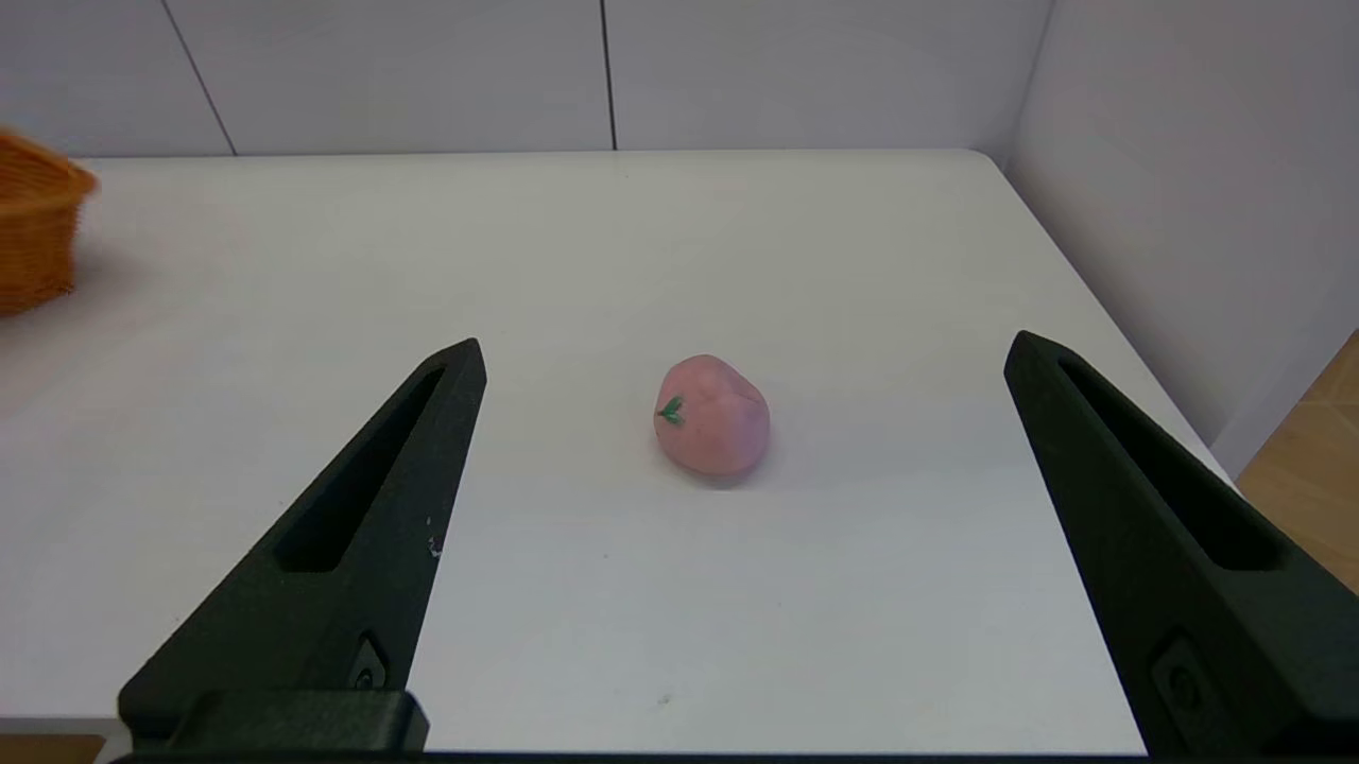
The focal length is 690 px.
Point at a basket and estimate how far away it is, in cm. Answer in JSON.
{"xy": [39, 242], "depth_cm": 45.8}
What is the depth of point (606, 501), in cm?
32.8
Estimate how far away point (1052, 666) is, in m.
0.258
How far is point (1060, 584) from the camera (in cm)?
28.6
